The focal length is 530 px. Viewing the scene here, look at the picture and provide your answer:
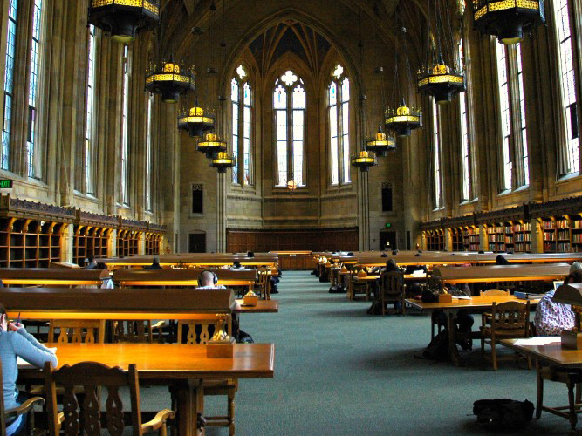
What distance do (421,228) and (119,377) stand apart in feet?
85.2

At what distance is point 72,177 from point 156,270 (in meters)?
8.10

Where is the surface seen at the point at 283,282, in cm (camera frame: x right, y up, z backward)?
(-28, -240, -1945)

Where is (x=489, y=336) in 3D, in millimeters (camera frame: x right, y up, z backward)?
(2223, -1327, -5876)

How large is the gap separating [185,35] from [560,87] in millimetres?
19451

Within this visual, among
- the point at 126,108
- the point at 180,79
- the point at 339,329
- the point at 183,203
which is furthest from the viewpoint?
the point at 183,203

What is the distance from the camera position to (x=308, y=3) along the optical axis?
28987 millimetres

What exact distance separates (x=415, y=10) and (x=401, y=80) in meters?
3.79

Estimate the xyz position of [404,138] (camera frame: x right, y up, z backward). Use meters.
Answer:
(6.12, 4.31, -28.34)

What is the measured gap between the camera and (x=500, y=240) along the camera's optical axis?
17726 millimetres

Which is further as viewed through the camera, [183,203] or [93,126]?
[183,203]

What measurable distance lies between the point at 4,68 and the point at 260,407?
10006 mm

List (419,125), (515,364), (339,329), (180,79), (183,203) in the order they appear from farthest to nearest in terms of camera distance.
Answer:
(183,203)
(419,125)
(180,79)
(339,329)
(515,364)

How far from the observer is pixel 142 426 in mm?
2490

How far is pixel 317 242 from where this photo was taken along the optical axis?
101 feet

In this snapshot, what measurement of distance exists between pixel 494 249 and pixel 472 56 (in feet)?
24.3

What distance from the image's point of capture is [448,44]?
23.5 m

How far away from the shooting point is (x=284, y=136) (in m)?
31.9

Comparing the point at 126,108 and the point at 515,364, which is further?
the point at 126,108

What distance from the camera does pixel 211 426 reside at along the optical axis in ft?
13.2

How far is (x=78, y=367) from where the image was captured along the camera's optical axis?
2.34 metres

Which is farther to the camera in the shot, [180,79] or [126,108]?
[126,108]

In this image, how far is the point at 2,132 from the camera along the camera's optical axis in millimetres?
11734
